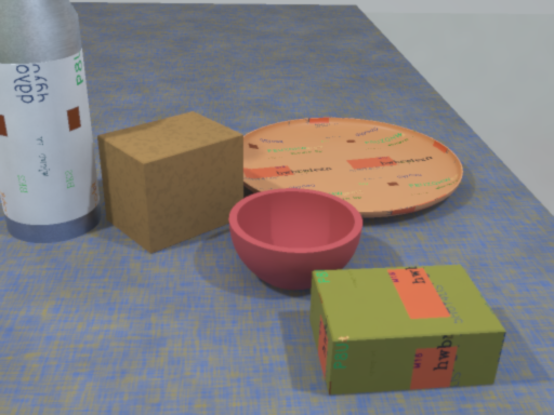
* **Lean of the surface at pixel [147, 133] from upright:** 90°
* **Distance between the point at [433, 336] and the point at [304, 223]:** 157 mm
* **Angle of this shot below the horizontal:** 28°
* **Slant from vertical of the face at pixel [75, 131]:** 0°
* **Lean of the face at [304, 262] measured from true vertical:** 6°
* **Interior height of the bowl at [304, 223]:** 38 mm
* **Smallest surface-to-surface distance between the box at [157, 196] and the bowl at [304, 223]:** 34 mm
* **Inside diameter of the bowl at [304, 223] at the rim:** 76 mm
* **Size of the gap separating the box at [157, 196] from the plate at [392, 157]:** 19 mm
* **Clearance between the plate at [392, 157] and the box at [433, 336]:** 105 mm
